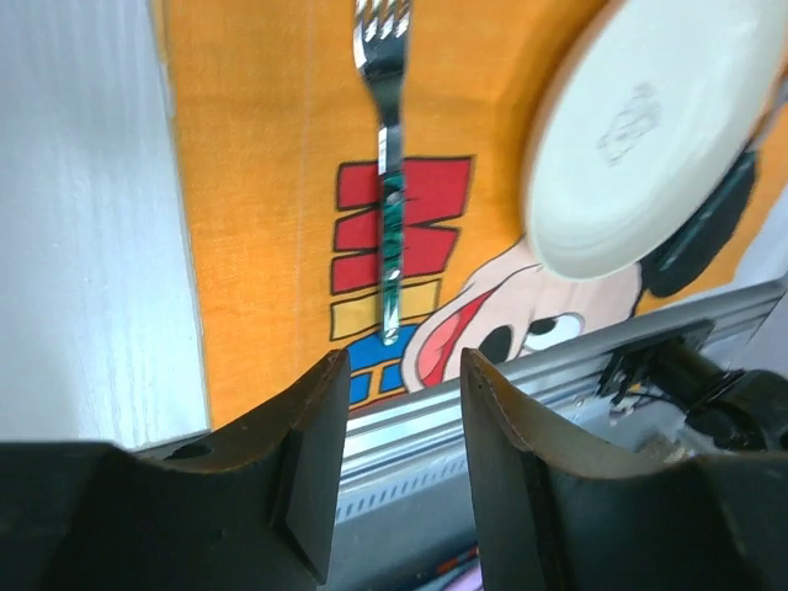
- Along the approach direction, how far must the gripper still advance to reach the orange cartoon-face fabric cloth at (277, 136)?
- 89 mm
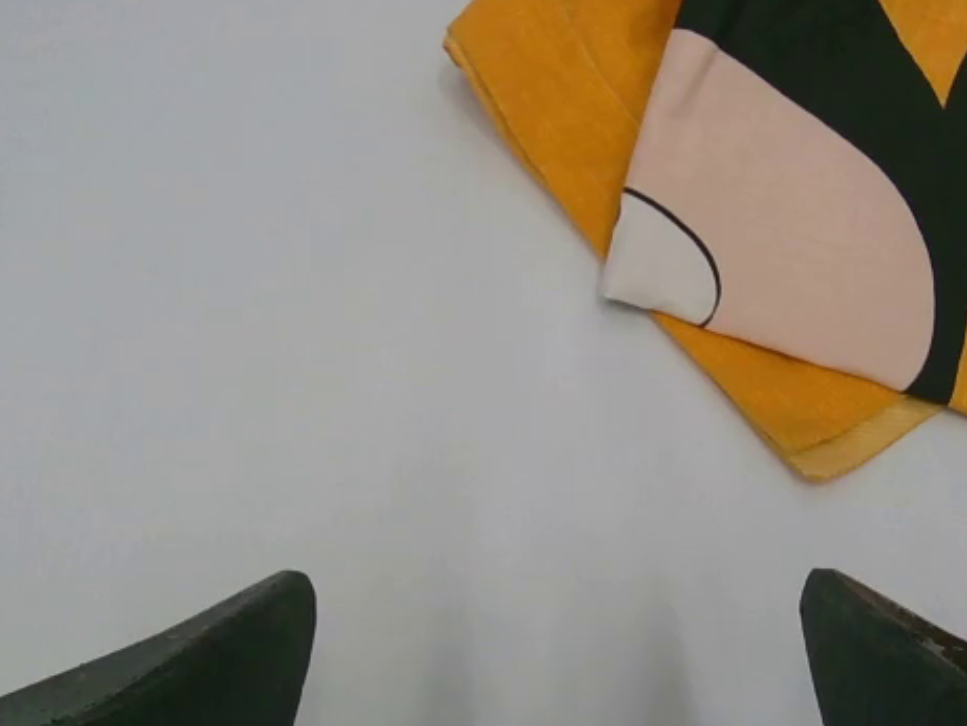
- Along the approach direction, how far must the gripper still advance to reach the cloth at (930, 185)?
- 176 mm
